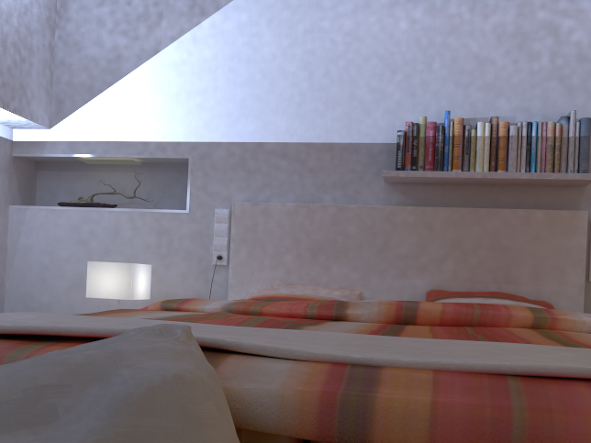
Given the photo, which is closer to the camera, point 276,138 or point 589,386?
point 589,386

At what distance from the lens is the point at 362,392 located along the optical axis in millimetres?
1106

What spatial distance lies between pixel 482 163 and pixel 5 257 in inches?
99.1

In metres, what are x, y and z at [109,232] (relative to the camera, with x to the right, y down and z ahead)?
(-0.98, 0.06, 4.25)

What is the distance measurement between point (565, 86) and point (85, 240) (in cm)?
250

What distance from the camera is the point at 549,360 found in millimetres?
1239

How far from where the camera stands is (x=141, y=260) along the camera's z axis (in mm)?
4212

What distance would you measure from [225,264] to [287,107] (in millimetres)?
851

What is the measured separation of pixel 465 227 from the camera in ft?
12.7

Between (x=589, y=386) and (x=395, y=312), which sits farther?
(x=395, y=312)

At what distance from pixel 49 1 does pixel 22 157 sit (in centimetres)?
86

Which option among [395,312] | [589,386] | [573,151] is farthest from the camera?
[573,151]

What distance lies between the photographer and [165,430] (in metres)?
0.89

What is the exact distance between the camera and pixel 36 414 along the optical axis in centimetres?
91

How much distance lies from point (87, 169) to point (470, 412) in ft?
12.7

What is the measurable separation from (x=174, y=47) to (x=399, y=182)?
1370 millimetres

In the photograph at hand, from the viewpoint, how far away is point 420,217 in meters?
3.90

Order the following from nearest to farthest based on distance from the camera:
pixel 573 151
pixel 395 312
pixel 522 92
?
pixel 395 312 < pixel 573 151 < pixel 522 92

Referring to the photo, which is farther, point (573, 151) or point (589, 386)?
point (573, 151)

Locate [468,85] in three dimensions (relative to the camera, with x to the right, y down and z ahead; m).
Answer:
(0.82, -0.64, 4.02)

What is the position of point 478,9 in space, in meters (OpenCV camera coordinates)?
(0.87, -1.01, 4.05)

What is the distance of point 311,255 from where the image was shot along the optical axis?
397 centimetres

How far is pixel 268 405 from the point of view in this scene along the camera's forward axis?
1092 millimetres
